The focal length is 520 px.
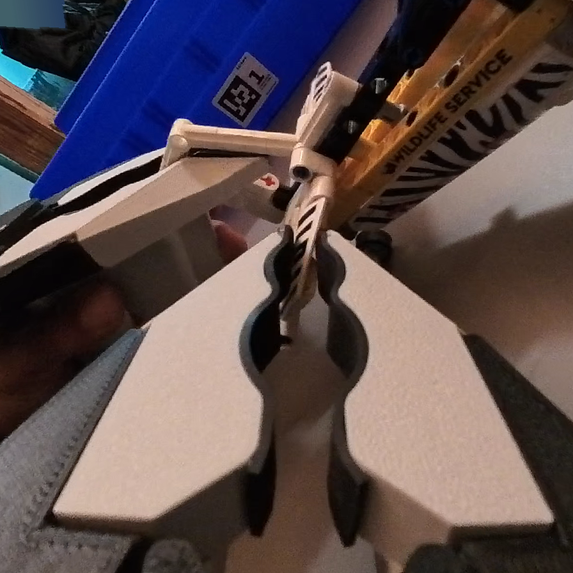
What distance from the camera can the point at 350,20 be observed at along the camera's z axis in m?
0.342

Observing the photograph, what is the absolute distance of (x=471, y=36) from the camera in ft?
0.371

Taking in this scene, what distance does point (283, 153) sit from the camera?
0.538 feet

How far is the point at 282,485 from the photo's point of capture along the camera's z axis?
191 millimetres

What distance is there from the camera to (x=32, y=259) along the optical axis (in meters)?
0.167

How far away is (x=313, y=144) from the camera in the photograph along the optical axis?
15.8 centimetres
